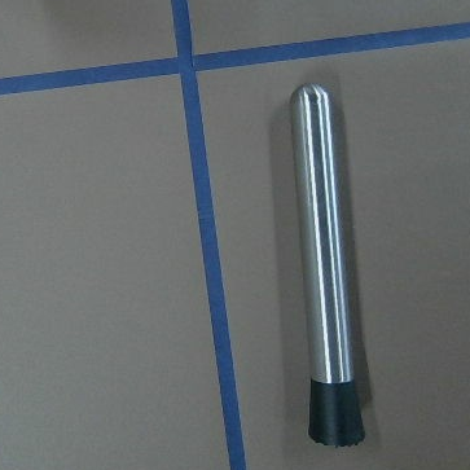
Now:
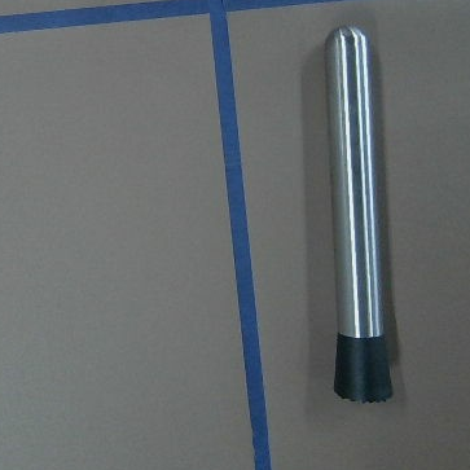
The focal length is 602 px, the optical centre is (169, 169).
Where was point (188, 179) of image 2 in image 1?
[163, 231]
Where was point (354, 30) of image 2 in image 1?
[316, 88]
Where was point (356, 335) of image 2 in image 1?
[328, 381]
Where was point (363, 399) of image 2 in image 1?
[335, 443]
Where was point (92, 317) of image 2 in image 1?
[74, 368]
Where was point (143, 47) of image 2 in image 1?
[117, 106]
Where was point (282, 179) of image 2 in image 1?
[254, 229]
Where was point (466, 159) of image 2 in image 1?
[430, 206]
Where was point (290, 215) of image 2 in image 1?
[263, 264]
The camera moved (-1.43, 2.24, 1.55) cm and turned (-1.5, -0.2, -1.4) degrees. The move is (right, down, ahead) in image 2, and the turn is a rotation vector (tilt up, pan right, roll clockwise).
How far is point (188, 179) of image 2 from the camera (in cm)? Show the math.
In image 1: (163, 231)
Lens distortion: small
With the camera's turn undone = (163, 231) rotated by (1.5, 0.2, 1.4) degrees = (164, 215)
Disparity in y = 215 - 179 = 36 px
Pixels from centre = 215 - 169 = 46 px
Depth = (focal length × move down - pixels from centre × move ahead) / disparity = (602 × 2.24 - 46 × 1.55) / 36 = (1348.48 - 71.3) / 36 = 1277.18 / 36 = 35.5 cm
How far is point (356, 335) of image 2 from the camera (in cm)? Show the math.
In image 1: (328, 381)
Lens distortion: small
With the camera's turn undone = (328, 381) rotated by (1.5, 0.2, 1.4) degrees = (324, 367)
Disparity in x = 324 - 356 = -32 px
Pixels from centre = 324 - 169 = 155 px
Depth = (focal length × move right - pixels from centre × move ahead) / disparity = (602 × (-1.43) - 155 × 1.55) / (-32) = (-860.86 - 240.25) / (-32) = -1101.11 / (-32) = 34.4 cm
